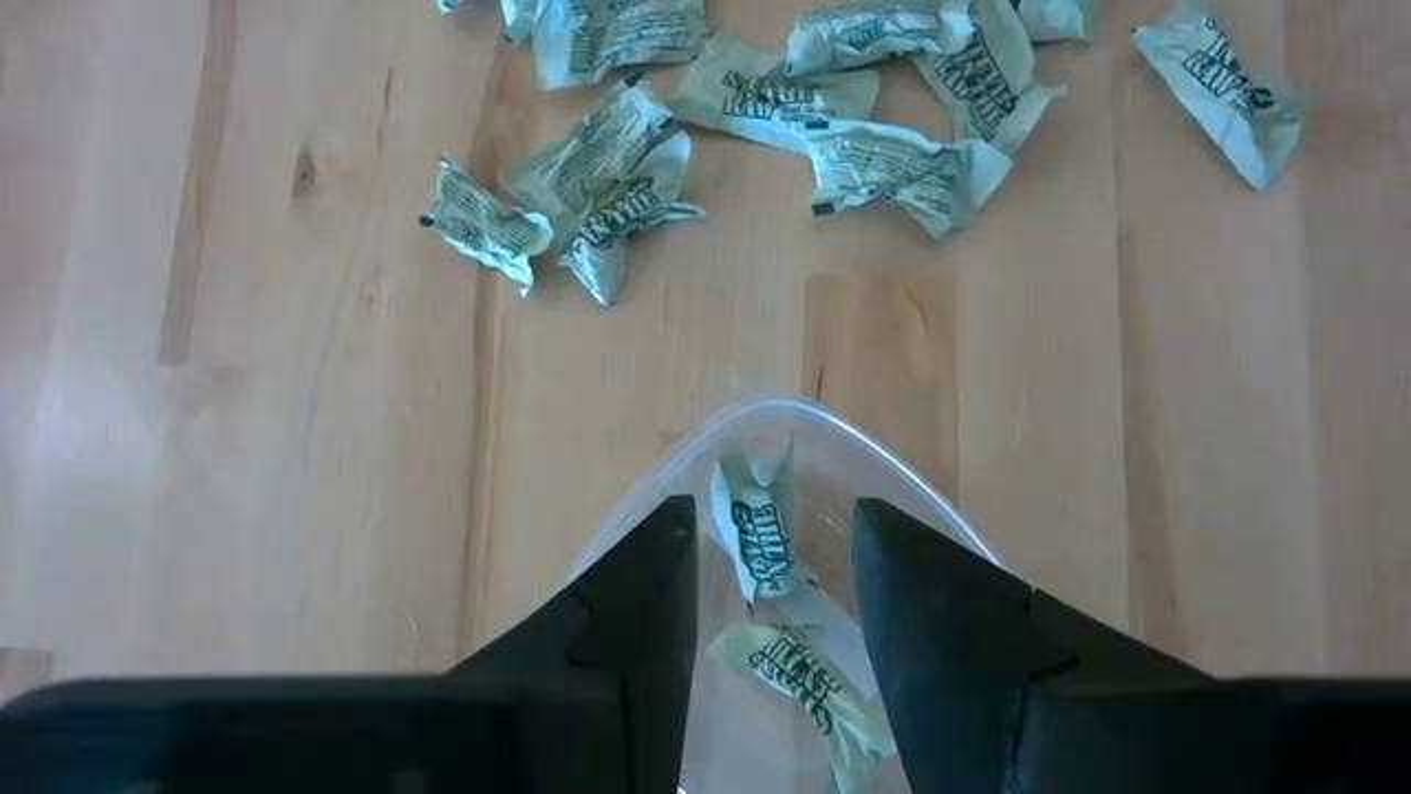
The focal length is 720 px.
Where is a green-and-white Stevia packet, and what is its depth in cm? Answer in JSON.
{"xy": [737, 100], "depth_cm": 21.5}
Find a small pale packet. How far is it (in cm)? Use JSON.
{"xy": [854, 34], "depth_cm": 20.7}
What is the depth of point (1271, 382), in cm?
18.7
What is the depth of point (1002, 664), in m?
0.06
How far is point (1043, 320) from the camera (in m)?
0.20
